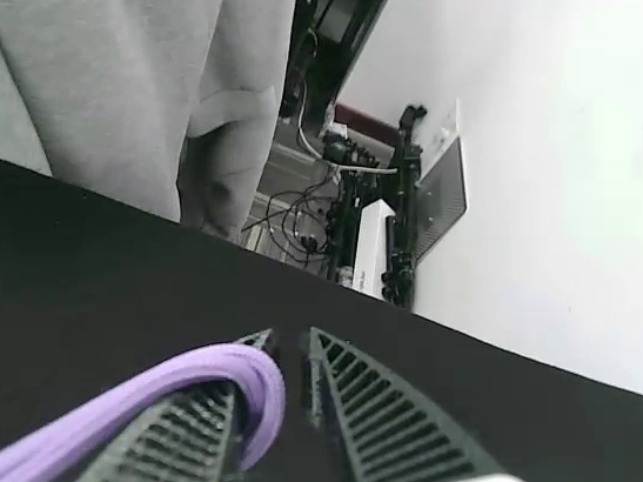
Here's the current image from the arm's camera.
The range offset of the point at x=440, y=17 beyond the point at x=46, y=205 is 99 centimeters.
A string stretched from the point at x=174, y=322 to the point at x=37, y=262 would measure 10 centimeters.
From the lens, the point at x=395, y=439 is about 10 centimeters away.
Between the point at x=549, y=417 and the point at x=174, y=322, the object deeper in the scene is the point at x=549, y=417.
In the real scene, the point at x=395, y=439 and the point at x=46, y=205 are separated by 37 centimeters, point to point.
The Euclidean distance from the point at x=440, y=17 to the point at x=28, y=175 measures 123 centimeters.
